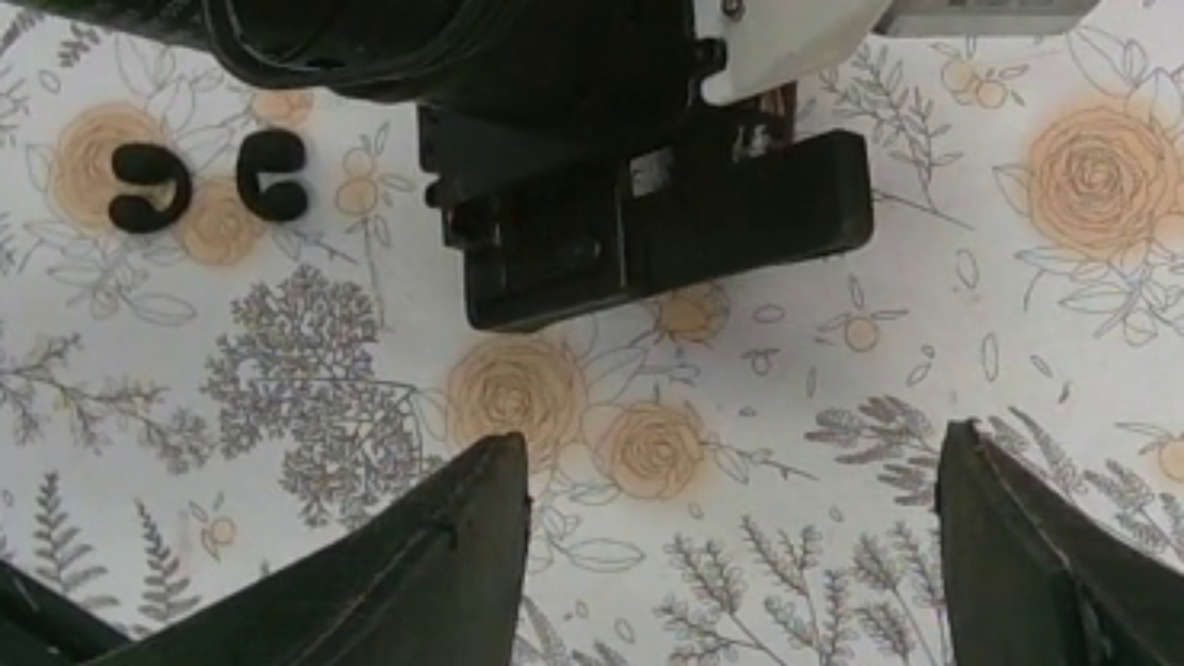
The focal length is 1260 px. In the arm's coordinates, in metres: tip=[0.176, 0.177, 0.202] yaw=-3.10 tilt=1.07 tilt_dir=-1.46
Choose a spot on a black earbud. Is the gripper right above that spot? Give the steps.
Black earbud: pixel (276, 152)
Going straight down, the gripper lands at: (835, 513)
Offset right in the picture ≈ -0.158 m
Offset up in the picture ≈ 0.102 m
Picture right, in the arm's axes = (cos(yaw), sin(yaw)) = (cos(-3.10), sin(-3.10)) = (-0.999, -0.042)
Picture up, in the arm's axes = (-sin(yaw), cos(yaw)) = (0.042, -0.999)
Move = offset right * picture right + offset up * picture up = -0.158 * (-0.999, -0.042) + 0.102 * (0.042, -0.999) = (0.162, -0.095) m
Target = tip + move = (0.176, 0.177) + (0.162, -0.095) = (0.338, 0.082) m
Length of the move = sqrt(0.162^2 + (-0.095)^2) = 0.188 m
Lined up (within 0.02 m)? 0.188 >= 0.02, so no
